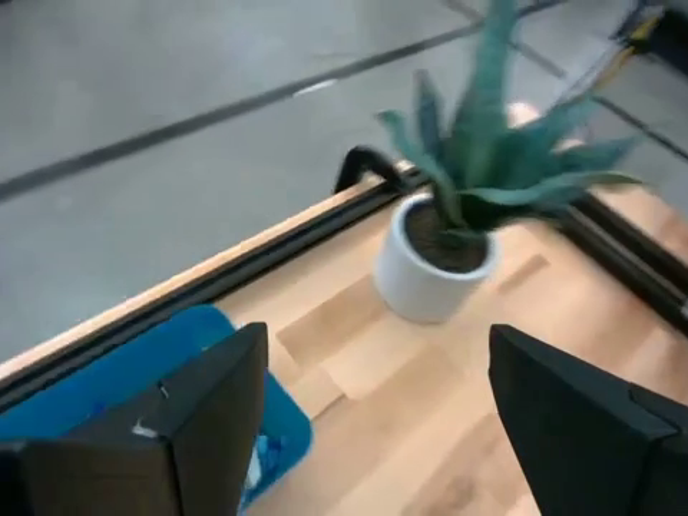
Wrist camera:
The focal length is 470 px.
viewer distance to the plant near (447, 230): 1.2 feet
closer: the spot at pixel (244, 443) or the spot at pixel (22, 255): The spot at pixel (244, 443)
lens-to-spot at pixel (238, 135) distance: 5.9 feet
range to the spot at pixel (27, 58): 6.0 feet
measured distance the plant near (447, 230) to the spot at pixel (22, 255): 4.5 feet
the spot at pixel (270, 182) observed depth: 5.5 feet
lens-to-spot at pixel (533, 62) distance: 8.3 feet
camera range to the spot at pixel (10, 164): 4.9 feet
